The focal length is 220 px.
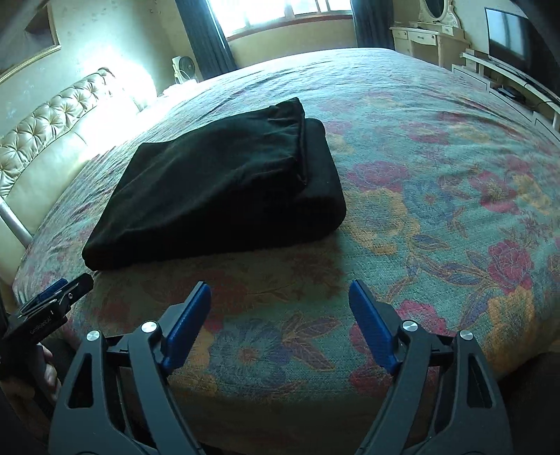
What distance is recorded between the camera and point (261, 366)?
137 mm

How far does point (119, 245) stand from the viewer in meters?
0.20

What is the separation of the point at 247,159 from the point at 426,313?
21.7cm

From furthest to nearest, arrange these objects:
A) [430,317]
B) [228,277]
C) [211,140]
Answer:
[211,140]
[228,277]
[430,317]

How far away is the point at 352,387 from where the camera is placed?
0.370 ft

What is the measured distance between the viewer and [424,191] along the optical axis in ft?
0.67

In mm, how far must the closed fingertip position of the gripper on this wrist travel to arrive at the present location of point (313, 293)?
50

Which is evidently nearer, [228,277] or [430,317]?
[430,317]

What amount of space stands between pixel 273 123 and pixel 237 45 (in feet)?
10.14

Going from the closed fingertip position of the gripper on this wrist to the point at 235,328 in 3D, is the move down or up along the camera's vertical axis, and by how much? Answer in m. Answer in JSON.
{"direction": "down", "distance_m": 0.048}

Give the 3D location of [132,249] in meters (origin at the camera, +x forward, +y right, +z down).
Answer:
(0.208, -0.173, 0.026)

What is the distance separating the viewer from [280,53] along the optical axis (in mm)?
2246

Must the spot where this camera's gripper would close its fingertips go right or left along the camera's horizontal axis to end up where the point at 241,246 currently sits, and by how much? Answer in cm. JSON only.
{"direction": "left", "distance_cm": 3.9}

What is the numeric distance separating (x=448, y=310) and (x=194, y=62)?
3.41 metres

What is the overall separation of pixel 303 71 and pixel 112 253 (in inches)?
32.77

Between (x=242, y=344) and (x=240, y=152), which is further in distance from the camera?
(x=240, y=152)

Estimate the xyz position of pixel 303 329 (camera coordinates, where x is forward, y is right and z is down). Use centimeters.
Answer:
(15.1, 1.8, 7.9)

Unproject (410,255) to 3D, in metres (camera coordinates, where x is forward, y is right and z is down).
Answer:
(0.166, 0.115, 0.025)

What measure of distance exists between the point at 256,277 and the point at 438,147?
303mm

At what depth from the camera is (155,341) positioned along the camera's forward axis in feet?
0.21

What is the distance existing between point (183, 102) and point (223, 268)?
97.9 centimetres

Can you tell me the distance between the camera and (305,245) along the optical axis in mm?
200

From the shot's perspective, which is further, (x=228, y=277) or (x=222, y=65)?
(x=222, y=65)

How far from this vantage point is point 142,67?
4.284 feet

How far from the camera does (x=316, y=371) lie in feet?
0.42

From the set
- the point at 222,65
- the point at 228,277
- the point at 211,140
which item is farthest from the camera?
the point at 222,65

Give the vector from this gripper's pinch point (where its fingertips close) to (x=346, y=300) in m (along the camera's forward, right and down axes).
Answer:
(0.028, 0.051, 0.022)
